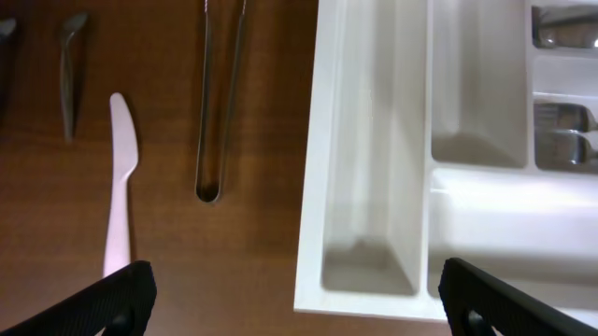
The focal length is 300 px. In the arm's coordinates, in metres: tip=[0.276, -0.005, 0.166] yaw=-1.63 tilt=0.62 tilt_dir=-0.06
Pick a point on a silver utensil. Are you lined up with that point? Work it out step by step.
Silver utensil: at (565, 117)
Going straight down, the gripper lands at: (297, 244)
Gap right in the picture ≈ 0.244 m
Gap up in the picture ≈ 0.111 m
Picture right, in the arm's axes = (cos(yaw), sin(yaw)) = (cos(-1.63), sin(-1.63)) = (-0.059, -0.998)
Picture up, in the arm's axes = (-sin(yaw), cos(yaw)) = (0.998, -0.059)
Move = gap right × picture right + gap up × picture up = 0.244 × (-0.059, -0.998) + 0.111 × (0.998, -0.059) = (0.096, -0.250) m
Goal = tip + move = (0.276, -0.005) + (0.096, -0.250) = (0.372, -0.255) m
Distance to move = √(0.096² + (-0.250)²) = 0.268 m
Lined up (within 0.02 m)? 0.268 ≥ 0.02, so no
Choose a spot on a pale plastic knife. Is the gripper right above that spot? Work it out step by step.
Pale plastic knife: at (125, 157)
Going straight down, the gripper lands at: (297, 244)
Gap right in the picture ≈ -0.157 m
Gap up in the picture ≈ 0.071 m
Picture right, in the arm's axes = (cos(yaw), sin(yaw)) = (cos(-1.63), sin(-1.63)) = (-0.059, -0.998)
Picture up, in the arm's axes = (-sin(yaw), cos(yaw)) = (0.998, -0.059)
Move = gap right × picture right + gap up × picture up = -0.157 × (-0.059, -0.998) + 0.071 × (0.998, -0.059) = (0.080, 0.152) m
Goal = tip + move = (0.276, -0.005) + (0.080, 0.152) = (0.356, 0.147) m
Distance to move = √(0.080² + 0.152²) = 0.172 m
Lined up (within 0.02 m)? 0.172 ≥ 0.02, so no
